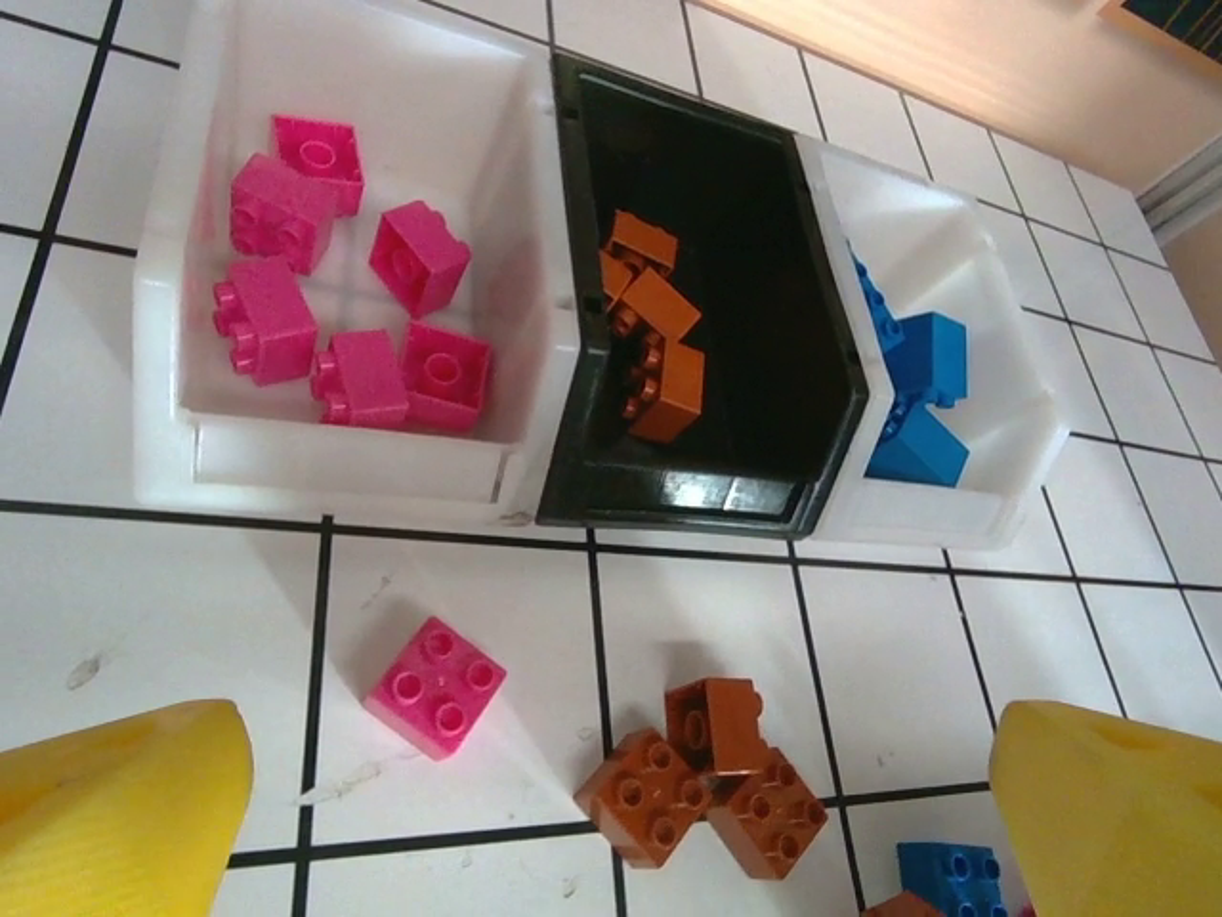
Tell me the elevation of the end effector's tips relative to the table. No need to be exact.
~17 centimeters
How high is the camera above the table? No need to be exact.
~26 centimeters
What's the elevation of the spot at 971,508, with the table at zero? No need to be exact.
~4 centimeters
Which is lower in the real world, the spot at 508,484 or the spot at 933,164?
the spot at 933,164
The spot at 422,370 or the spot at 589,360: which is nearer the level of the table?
the spot at 422,370
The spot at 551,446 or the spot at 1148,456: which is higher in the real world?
the spot at 551,446
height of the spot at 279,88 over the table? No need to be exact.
~3 centimeters
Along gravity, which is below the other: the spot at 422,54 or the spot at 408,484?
the spot at 408,484
